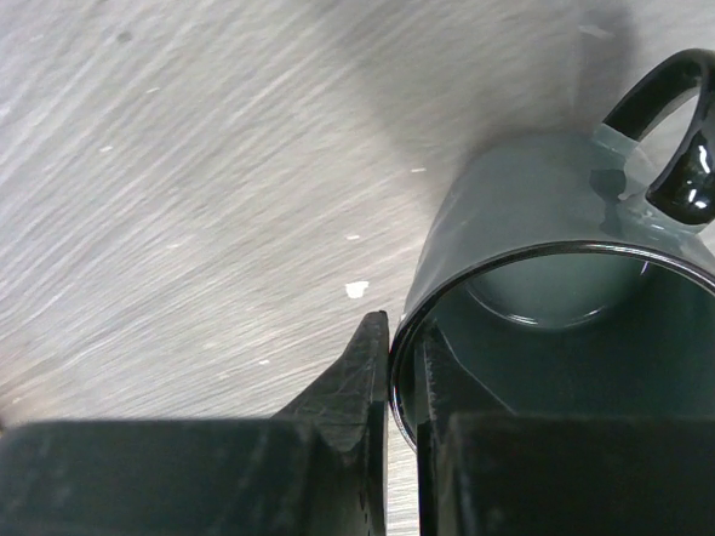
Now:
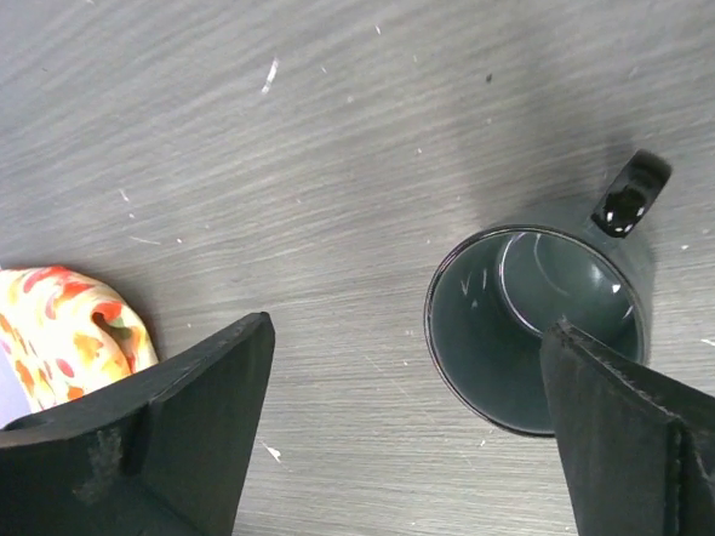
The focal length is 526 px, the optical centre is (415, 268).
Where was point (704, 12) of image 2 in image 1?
out of view
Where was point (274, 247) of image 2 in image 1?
[39, 299]
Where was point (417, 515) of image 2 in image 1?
hidden
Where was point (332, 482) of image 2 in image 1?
hidden
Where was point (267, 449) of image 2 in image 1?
hidden
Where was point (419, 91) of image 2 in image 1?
[66, 77]
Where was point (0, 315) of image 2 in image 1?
out of view
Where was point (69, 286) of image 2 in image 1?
out of view
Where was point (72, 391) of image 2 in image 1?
out of view
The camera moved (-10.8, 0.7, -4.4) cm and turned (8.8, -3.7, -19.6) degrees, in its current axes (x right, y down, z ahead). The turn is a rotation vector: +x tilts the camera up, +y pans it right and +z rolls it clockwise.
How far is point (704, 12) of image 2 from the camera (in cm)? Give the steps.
Same point in image 1: out of view, so can't triangulate
Depth by eye ≈ 22.2 cm
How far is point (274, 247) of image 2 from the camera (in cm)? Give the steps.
Same point in image 1: (39, 299)
Lens distortion: small
Without the rotation = (39, 299) rotated by (-8.8, 3.7, 19.6) degrees = (84, 258)
Disparity in x = 84 - 274 = -190 px
Pixels from centre = 84 - 415 = -331 px
Depth = (focal length × move right - pixels from centre × move ahead) / disparity = (526 × (-10.8) - (-331) × (-4.4)) / (-190) = (-5680.8 - 1456.4) / (-190) = -7137.2 / (-190) = 37.6 cm
